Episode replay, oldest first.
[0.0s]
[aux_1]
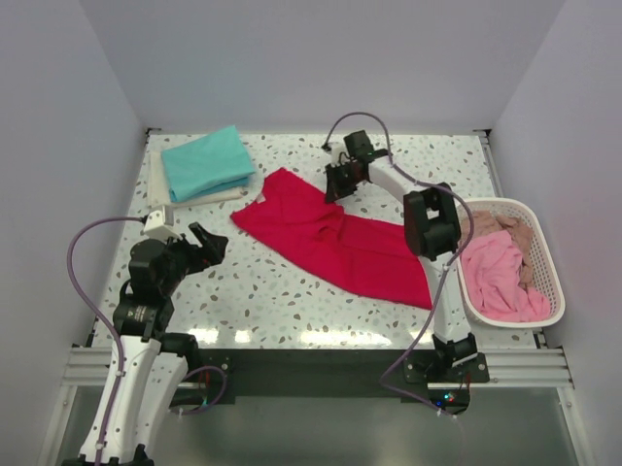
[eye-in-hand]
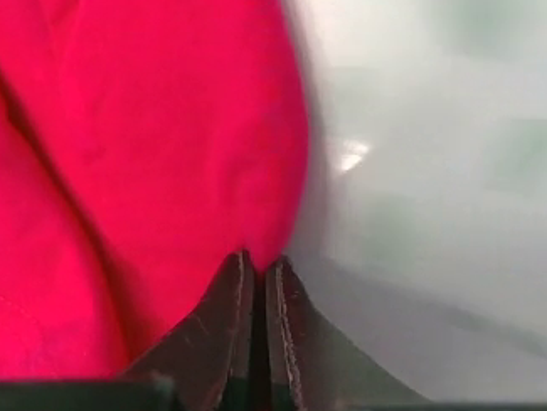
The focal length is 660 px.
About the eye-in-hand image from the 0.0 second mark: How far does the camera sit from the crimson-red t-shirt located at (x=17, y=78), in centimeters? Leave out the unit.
16.3
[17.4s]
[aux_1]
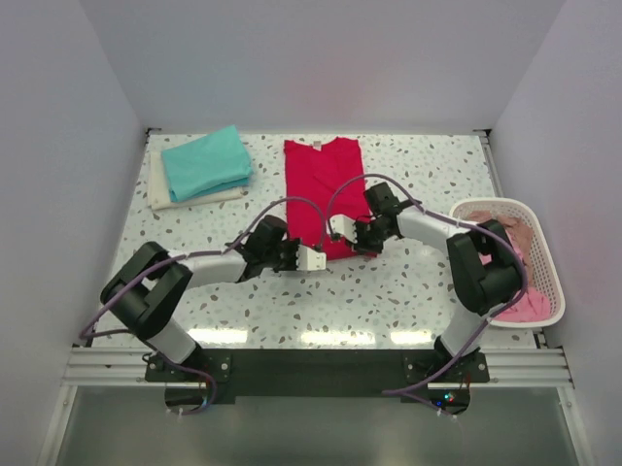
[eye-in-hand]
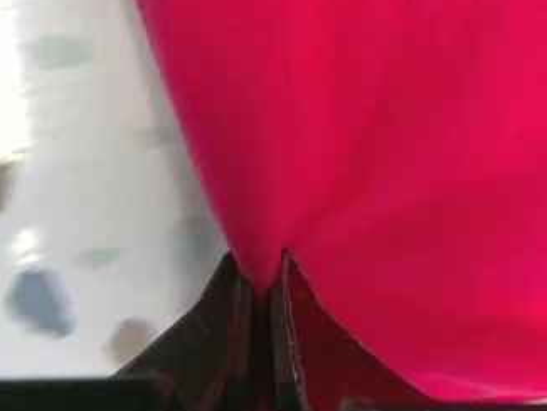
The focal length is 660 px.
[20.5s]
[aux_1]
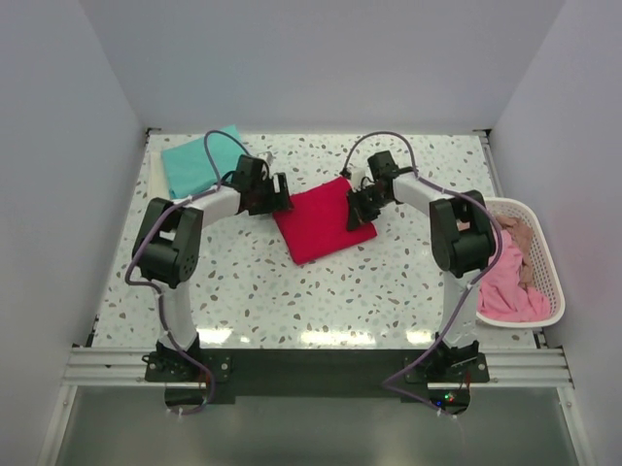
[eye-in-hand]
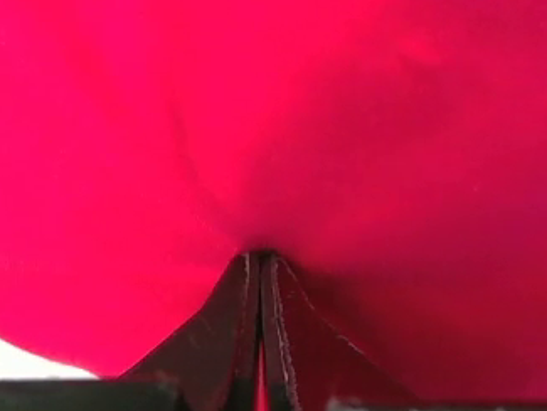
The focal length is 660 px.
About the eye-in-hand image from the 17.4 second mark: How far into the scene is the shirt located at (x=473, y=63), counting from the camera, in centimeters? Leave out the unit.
13.8
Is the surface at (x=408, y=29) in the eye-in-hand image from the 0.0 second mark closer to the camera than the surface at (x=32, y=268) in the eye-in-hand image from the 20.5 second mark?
Yes.
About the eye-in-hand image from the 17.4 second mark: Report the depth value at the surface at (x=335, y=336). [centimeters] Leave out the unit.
9.7
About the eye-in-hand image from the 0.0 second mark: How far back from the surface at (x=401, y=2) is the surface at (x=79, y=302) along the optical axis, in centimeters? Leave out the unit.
4.6
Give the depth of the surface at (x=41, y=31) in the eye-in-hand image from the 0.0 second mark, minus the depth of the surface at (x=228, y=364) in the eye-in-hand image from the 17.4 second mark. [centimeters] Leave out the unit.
6.9
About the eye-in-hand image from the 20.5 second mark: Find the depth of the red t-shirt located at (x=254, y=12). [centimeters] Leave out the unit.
12.8
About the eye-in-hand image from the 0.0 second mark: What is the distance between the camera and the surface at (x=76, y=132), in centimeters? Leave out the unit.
15.6
